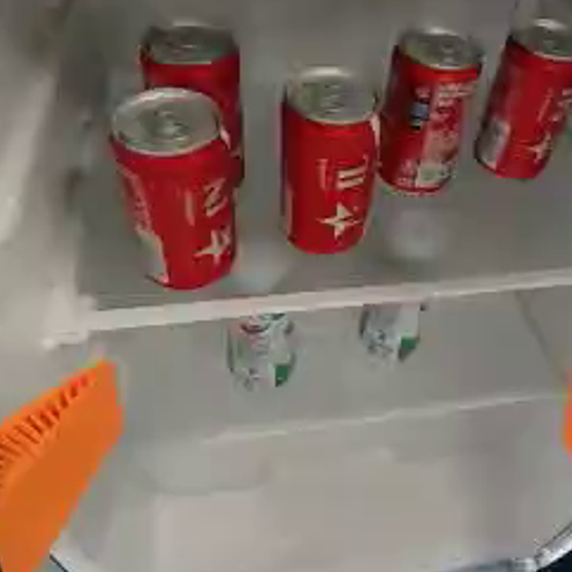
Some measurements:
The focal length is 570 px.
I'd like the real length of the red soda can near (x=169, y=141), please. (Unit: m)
It comes to about 0.108 metres.
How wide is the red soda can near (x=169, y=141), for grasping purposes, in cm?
Roughly 5.3 centimetres.
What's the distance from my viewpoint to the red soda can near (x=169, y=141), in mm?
269 millimetres, roughly.
